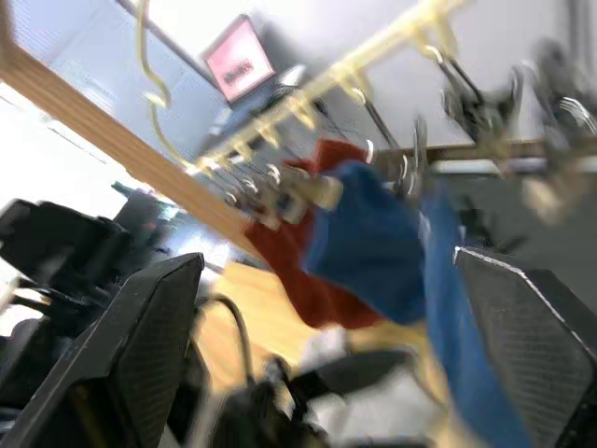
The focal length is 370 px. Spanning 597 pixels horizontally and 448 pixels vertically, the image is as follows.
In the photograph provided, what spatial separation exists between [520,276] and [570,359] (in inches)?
0.73

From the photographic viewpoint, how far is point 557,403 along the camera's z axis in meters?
0.067

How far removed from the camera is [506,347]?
0.083 metres

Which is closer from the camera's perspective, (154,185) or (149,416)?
(149,416)

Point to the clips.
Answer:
[466, 104]

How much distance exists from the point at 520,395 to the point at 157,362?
77 mm

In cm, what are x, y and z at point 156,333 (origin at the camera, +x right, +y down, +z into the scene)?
(-2.9, 2.2, 7.3)

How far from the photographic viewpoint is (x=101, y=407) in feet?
0.197

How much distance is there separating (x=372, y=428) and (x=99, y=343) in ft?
1.175

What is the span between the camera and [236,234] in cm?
58.8

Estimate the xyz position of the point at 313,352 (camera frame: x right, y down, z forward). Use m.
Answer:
(0.017, 0.158, 0.447)

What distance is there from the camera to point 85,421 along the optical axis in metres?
0.059

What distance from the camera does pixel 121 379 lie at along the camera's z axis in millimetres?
61

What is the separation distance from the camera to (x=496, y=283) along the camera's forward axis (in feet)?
0.282

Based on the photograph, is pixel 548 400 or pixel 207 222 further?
pixel 207 222

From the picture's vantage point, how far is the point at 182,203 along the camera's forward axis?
1.756 feet

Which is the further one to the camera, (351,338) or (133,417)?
(351,338)

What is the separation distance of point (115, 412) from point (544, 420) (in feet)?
0.263
